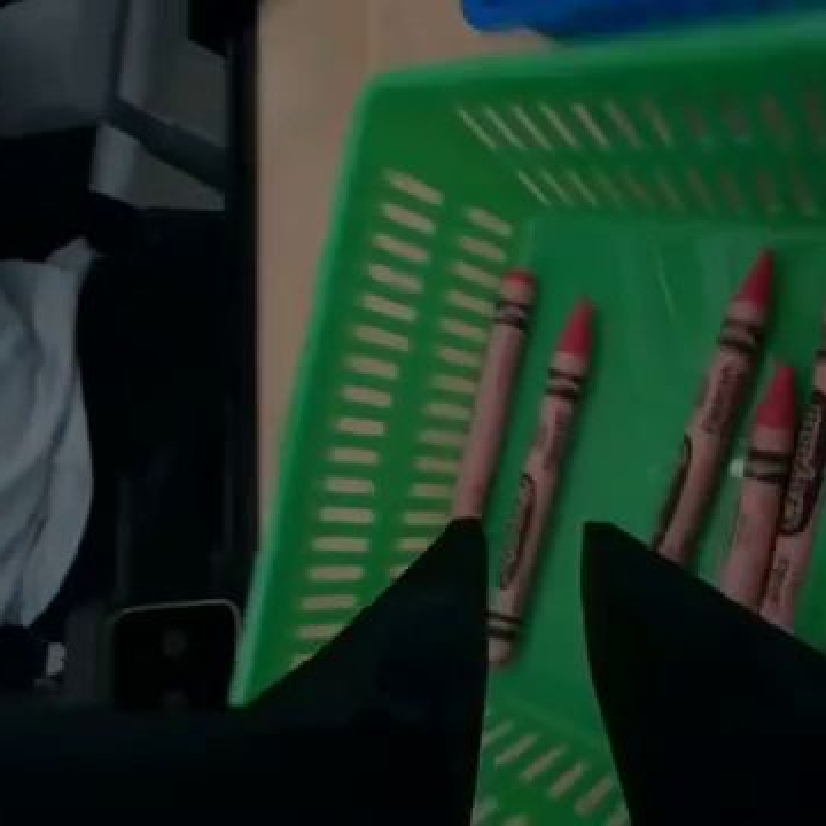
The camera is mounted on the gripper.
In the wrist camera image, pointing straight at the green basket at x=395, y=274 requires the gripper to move up.
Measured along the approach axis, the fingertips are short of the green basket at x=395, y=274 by 3.1 inches.
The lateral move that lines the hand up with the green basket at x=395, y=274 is 1.1 inches left.
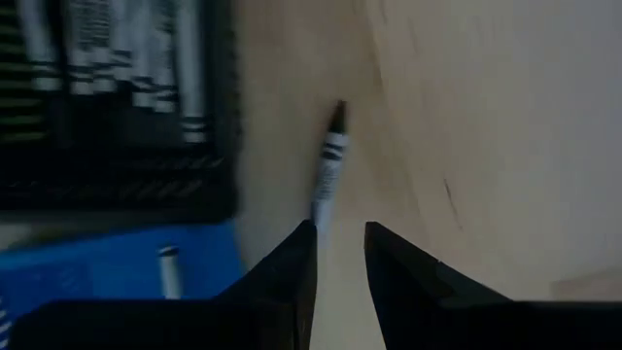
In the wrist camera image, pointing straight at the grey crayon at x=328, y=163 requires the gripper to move up.
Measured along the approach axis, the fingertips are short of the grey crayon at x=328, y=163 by 1.3 inches.
